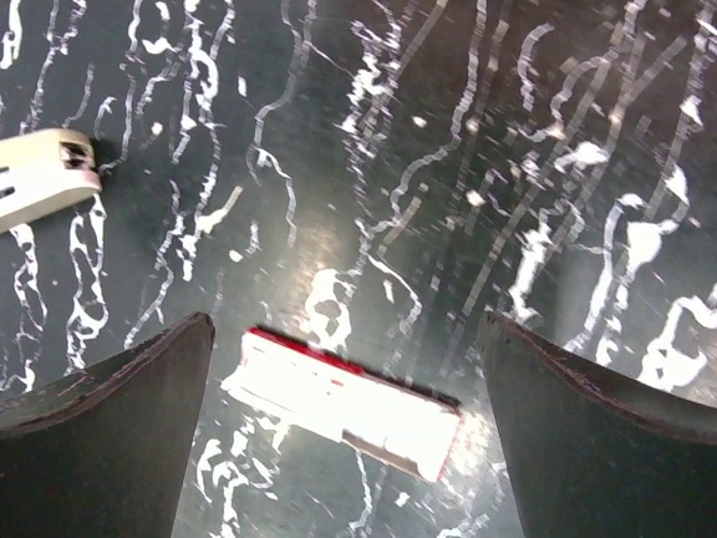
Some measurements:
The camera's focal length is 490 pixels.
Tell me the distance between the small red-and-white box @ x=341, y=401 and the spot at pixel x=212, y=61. 0.20 m
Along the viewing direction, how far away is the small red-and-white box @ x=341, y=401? 0.26 m
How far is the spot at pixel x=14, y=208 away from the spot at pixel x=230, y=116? 0.14 m
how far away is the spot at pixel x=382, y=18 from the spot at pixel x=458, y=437 0.22 m
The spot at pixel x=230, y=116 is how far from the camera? 0.27 m
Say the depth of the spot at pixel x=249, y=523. 0.29 m
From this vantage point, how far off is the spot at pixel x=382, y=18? 0.25 m
